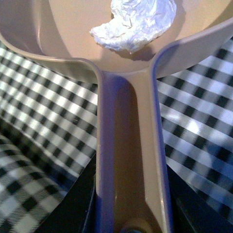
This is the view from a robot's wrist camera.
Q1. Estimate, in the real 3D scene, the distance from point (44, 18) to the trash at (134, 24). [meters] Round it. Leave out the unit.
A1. 0.10

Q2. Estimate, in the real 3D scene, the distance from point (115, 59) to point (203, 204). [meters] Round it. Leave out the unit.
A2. 0.14

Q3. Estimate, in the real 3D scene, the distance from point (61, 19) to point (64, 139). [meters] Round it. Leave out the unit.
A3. 0.13

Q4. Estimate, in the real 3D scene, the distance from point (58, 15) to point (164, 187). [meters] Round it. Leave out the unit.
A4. 0.20

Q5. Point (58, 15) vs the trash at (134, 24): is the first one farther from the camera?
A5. yes

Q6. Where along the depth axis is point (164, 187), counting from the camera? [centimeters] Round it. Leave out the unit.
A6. 7

